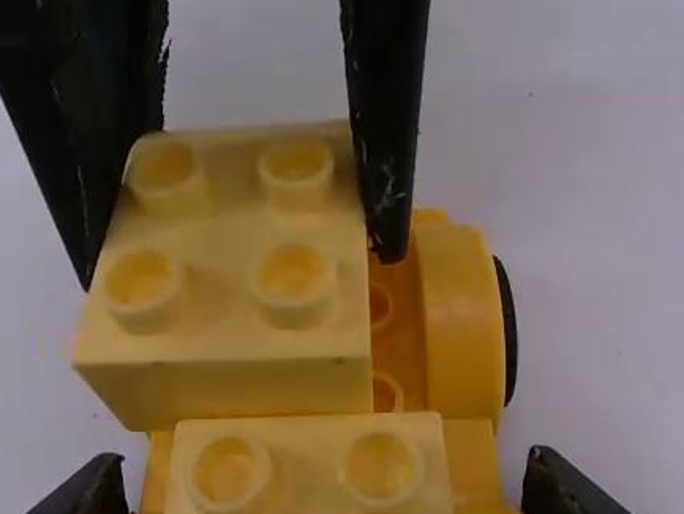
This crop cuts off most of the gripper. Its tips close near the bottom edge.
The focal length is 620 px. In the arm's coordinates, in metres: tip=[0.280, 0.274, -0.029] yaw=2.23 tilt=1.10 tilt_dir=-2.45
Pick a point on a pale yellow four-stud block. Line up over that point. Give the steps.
Pale yellow four-stud block: at (212, 293)
Spot straight below the gripper: (327, 489)
Offset right in the picture ≈ -0.010 m
Offset up in the picture ≈ 0.010 m
Picture right, in the arm's axes = (cos(yaw), sin(yaw)) = (cos(2.23), sin(2.23)) = (-0.612, 0.790)
Picture up, in the arm's axes = (-sin(yaw), cos(yaw)) = (-0.790, -0.612)
Move = offset right × picture right + offset up × picture up = -0.010 × (-0.612, 0.790) + 0.010 × (-0.790, -0.612) = (-0.002, -0.014) m
Goal = tip + move = (0.280, 0.274) + (-0.002, -0.014) = (0.278, 0.260) m
Length of the move = √((-0.002)² + (-0.014)²) = 0.014 m
Lined up before moving (within 0.02 m)? 0.014 < 0.02, so yes
